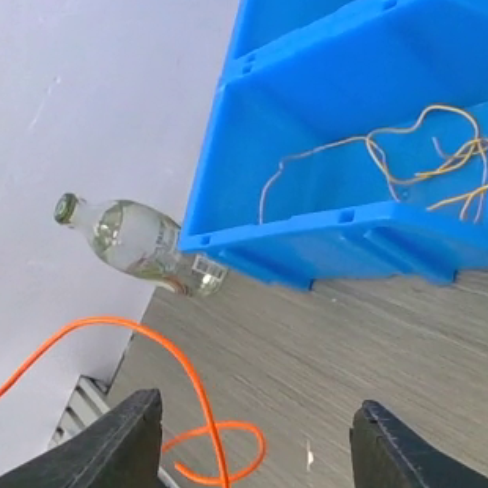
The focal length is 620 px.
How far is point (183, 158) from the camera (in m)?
0.748
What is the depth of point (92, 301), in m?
0.746
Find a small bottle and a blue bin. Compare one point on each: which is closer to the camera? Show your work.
Small bottle: pixel (131, 236), depth ≈ 54.1 cm
Blue bin: pixel (342, 62), depth ≈ 43.1 cm
Compare the depths: 43.1 < 54.1
Closer: blue bin
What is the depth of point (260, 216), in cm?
50.2
